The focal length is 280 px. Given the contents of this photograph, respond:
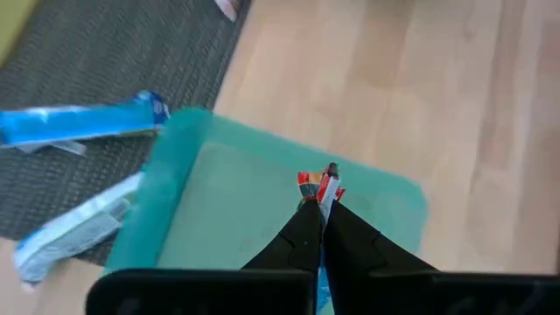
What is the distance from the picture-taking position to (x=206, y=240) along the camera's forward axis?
238mm

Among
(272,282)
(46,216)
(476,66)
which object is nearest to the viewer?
(272,282)

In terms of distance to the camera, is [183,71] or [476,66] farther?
[476,66]

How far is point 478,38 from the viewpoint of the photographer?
0.306m

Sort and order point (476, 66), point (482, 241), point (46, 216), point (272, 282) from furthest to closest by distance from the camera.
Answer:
1. point (476, 66)
2. point (482, 241)
3. point (46, 216)
4. point (272, 282)

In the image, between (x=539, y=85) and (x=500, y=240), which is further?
(x=539, y=85)

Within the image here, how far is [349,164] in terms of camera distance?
26.5 cm

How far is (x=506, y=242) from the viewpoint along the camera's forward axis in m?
0.266

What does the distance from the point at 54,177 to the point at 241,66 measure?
0.620ft

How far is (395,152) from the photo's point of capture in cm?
27.2

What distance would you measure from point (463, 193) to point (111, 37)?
0.367 metres

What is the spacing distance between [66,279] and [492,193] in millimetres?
385

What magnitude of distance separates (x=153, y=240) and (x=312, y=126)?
0.171 metres

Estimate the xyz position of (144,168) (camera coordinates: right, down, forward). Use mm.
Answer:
(-114, 7, 233)

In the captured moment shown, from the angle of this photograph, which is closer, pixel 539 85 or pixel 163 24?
pixel 163 24

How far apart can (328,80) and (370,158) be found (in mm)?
86

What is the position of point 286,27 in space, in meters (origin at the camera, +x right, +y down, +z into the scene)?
(0.004, -0.135, 0.286)

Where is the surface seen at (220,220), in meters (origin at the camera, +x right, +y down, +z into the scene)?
(-0.053, 0.052, 0.242)

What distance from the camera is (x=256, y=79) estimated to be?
0.271 metres

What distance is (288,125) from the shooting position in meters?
0.266

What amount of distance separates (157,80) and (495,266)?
35.8 cm

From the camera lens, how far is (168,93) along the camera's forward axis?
0.259 meters

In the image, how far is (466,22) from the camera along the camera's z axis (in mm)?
309
